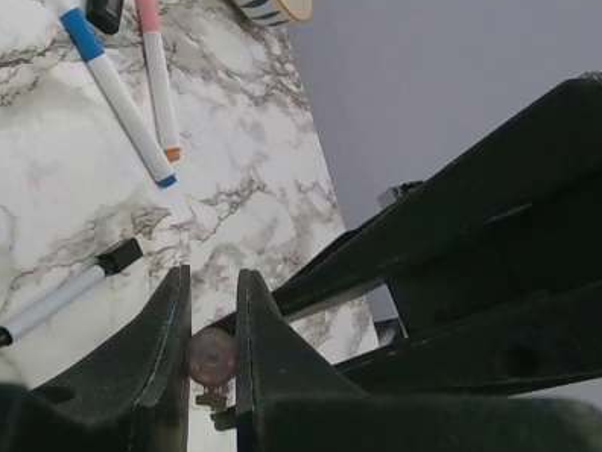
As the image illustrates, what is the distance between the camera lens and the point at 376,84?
26.28 inches

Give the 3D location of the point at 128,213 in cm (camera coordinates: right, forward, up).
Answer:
(-10.5, 35.3, 0.7)

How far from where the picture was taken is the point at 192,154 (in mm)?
429

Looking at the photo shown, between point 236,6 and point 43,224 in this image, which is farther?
point 236,6

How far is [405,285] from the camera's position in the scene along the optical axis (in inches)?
7.25

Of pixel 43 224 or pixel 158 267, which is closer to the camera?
pixel 43 224

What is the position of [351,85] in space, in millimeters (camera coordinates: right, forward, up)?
(57, 678, 158)

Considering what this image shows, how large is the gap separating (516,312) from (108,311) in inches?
9.32

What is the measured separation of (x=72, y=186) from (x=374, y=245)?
21.4cm

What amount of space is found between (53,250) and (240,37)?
317mm

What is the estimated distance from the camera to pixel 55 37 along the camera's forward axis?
32.9 centimetres

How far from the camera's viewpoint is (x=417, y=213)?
6.29 inches

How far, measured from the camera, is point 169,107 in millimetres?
397

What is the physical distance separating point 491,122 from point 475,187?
19.98 inches

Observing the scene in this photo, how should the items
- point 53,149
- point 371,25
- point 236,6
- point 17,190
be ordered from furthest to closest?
point 371,25 → point 236,6 → point 53,149 → point 17,190

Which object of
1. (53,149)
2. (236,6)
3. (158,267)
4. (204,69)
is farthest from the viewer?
(236,6)

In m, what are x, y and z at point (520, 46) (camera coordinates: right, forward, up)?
(0.217, 0.608, 0.179)

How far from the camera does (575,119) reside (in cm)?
14.3

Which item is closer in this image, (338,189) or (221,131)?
(221,131)

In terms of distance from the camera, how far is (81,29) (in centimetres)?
33.8

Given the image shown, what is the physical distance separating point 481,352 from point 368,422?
12.5cm

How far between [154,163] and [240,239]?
113 mm

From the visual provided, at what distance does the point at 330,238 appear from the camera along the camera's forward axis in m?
0.621
